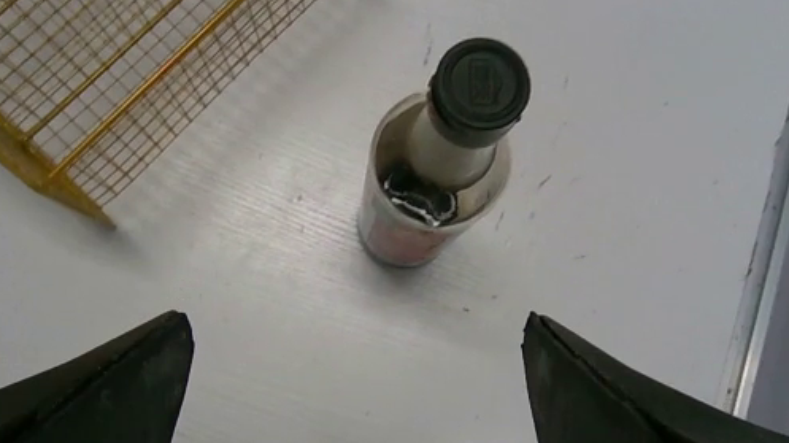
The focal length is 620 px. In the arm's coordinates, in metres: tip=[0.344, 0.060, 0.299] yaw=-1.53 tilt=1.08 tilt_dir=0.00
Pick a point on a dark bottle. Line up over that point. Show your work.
Dark bottle: at (438, 178)
Where the gripper would land: (344, 359)
Offset right in the picture ≈ 0.034 m
Offset up in the picture ≈ 0.066 m
Picture right, in the arm's axes = (cos(yaw), sin(yaw)) = (cos(-1.53), sin(-1.53)) = (0.041, -0.999)
Picture up, in the arm's axes = (-sin(yaw), cos(yaw)) = (0.999, 0.041)
Move = offset right × picture right + offset up × picture up = 0.034 × (0.041, -0.999) + 0.066 × (0.999, 0.041) = (0.067, -0.031) m
Target = tip + move = (0.344, 0.060) + (0.067, -0.031) = (0.411, 0.029) m
Length of the move = √(0.067² + (-0.031)²) = 0.074 m
Lined up to begin with (within 0.02 m)? 0.074 ≥ 0.02, so no
